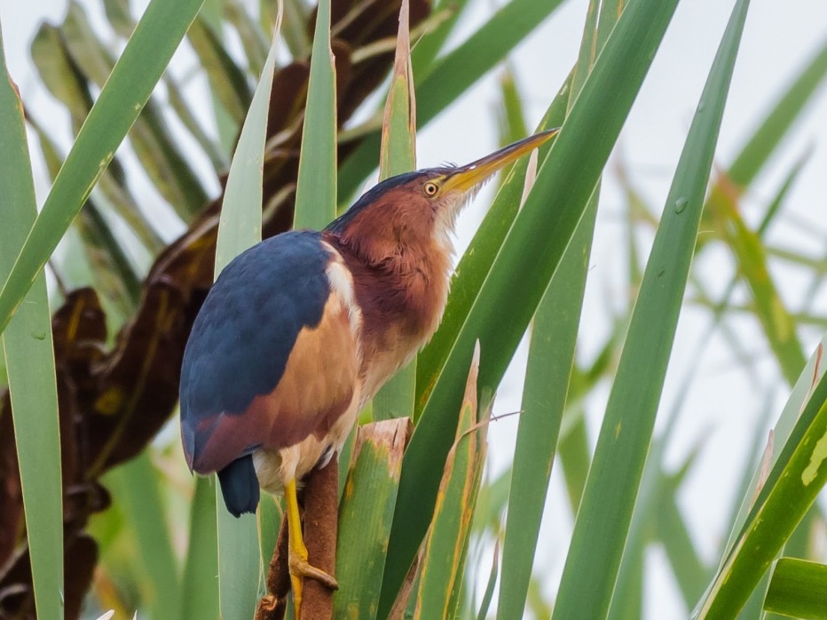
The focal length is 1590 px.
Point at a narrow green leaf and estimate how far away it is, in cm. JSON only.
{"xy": [480, 261], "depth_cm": 64.7}
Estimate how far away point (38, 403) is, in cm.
58.7
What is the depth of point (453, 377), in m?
0.558
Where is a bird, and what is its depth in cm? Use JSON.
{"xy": [318, 335], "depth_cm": 65.8}
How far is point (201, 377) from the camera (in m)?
0.636
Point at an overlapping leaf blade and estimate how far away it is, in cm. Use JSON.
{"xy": [229, 247], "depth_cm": 69.0}
